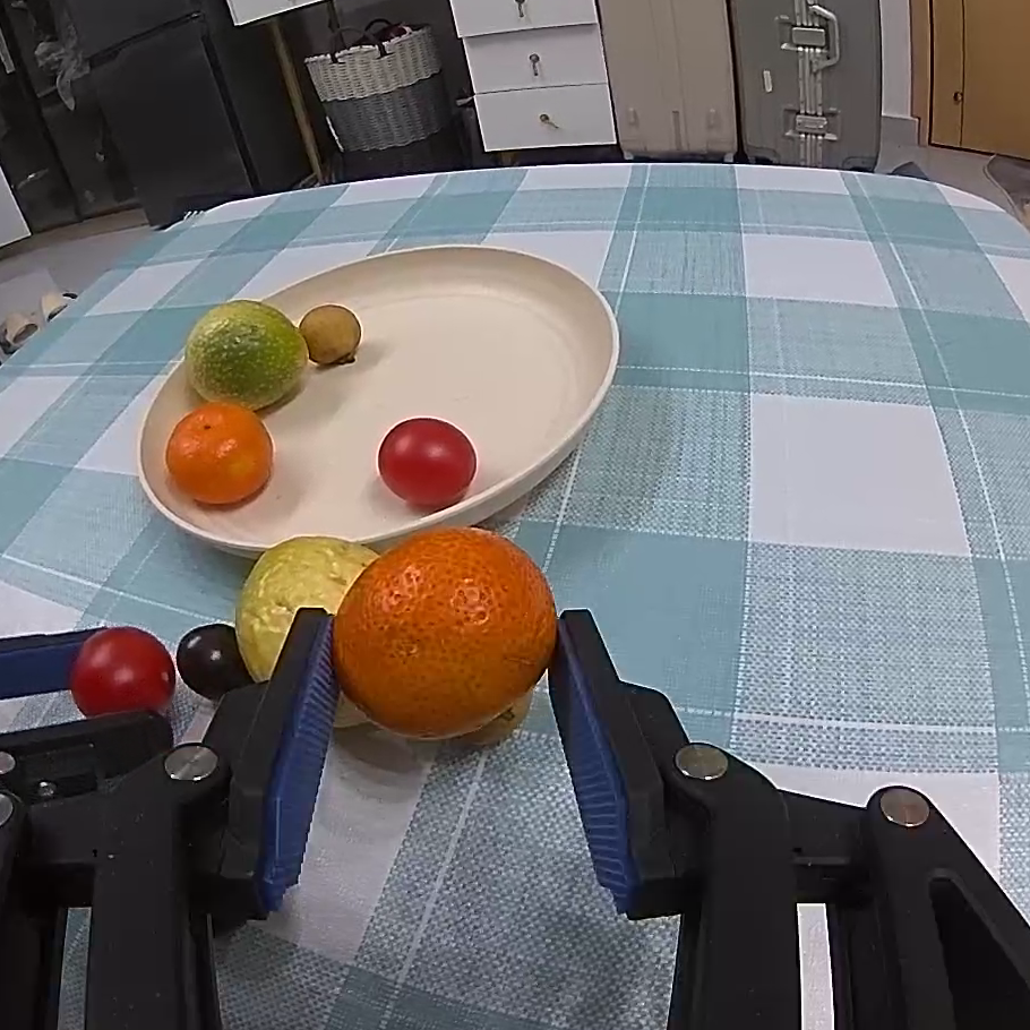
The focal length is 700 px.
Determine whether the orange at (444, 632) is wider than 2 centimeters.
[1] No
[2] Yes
2
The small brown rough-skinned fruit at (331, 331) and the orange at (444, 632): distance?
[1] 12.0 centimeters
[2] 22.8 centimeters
2
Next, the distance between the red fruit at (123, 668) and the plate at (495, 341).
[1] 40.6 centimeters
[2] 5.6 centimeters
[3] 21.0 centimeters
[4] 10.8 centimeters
3
